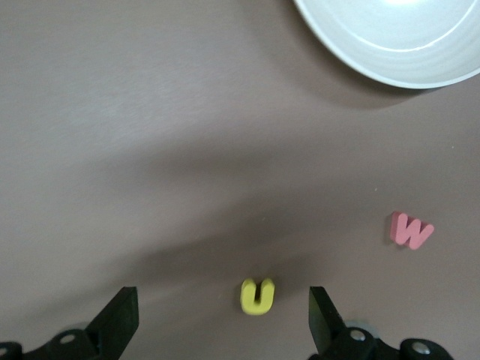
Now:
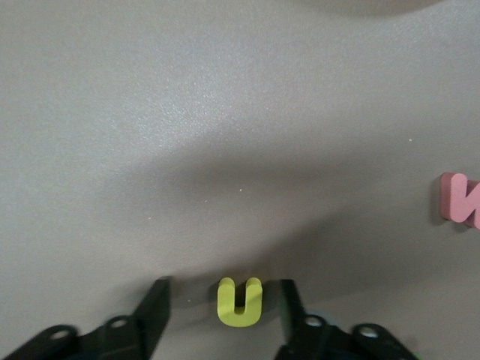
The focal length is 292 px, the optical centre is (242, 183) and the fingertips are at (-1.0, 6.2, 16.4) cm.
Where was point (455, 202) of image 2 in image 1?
[399, 232]
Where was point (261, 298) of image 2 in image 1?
[273, 294]
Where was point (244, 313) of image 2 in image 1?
[260, 305]
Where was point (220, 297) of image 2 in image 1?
[244, 292]
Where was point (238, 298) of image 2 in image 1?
[256, 294]
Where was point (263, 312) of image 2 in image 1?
[273, 304]
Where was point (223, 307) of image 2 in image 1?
[246, 300]
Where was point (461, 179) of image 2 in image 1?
[404, 217]
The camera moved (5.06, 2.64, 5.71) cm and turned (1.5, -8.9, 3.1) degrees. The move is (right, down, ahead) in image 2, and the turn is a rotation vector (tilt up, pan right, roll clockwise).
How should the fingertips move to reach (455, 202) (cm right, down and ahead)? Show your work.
Match in image 1: (399, 232)
Lens distortion: small
Corrected for the turn = (399, 232) rotated by (-1.5, 8.9, -3.1) degrees = (467, 235)
Parallax in y = 235 - 202 = 33 px
Pixels from centre = 235 - 183 = 52 px
Depth = (focal length · move down - pixels from centre · move ahead) / parallax = (292 · 2.64 - 52 · 5.71) / 33 = (770.88 - 296.92) / 33 = 473.96 / 33 = 14.4 cm
Right of the camera ≈ 10.7 cm
Down from the camera ≈ 1.0 cm
From the fingertips = (right, down, depth) - fingertips = (10.7, 1.0, 14.4) - (-1.0, 6.2, 16.4) = (11.7, -5.2, -2.0) cm
Between the fingers? no
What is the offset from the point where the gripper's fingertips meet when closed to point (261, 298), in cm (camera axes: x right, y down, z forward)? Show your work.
Match in image 1: (273, 294)
Lens distortion: small
Corrected for the turn = (273, 294) rotated by (-1.5, 8.9, -3.1) degrees = (327, 303)
Parallax in x = 327 - 261 = 66 px
Pixels from centre = 327 - 242 = 85 px
Depth = (focal length · move right - pixels from centre · move ahead) / parallax = (292 · 5.06 - 85 · 5.71) / 66 = (1477.52 - 485.35) / 66 = 992.17 / 66 = 15.0 cm
Right of the camera = (x - centre x) · depth / focal length = (261 - 242) · 15.0 / 292 = 1.0 cm
Down from the camera = (y - centre y) · depth / focal length = (298 - 183) · 15.0 / 292 = 5.9 cm
From the fingertips = (right, down, depth) - fingertips = (1.0, 5.9, 15.0) - (-1.0, 6.2, 16.4) = (2.0, -0.3, -1.4) cm
Between the fingers? maybe
